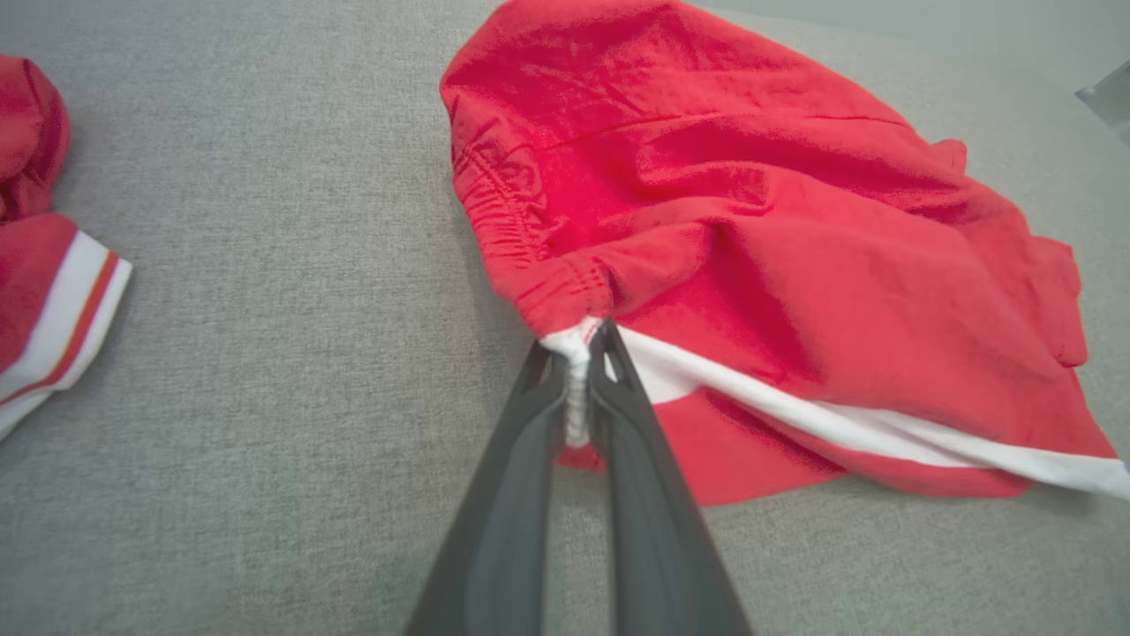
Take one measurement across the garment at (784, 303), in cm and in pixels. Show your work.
Physical size ≈ 16.9 cm
Endpoints: (782, 47), (787, 489)
Size in the image = sqrt((787 - 782)^2 + (489 - 47)^2) = 442 px
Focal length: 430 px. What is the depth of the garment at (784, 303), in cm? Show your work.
Depth = focal length * physical size / size in the image = 430 * 16.9 / 442 = 16.4 cm
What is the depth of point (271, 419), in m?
0.138
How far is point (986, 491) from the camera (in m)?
0.174
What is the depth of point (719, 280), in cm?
14.7
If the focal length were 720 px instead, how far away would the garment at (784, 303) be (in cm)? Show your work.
Depth = focal length * physical size / size in the image = 720 * 16.9 / 442 = 27.5 cm
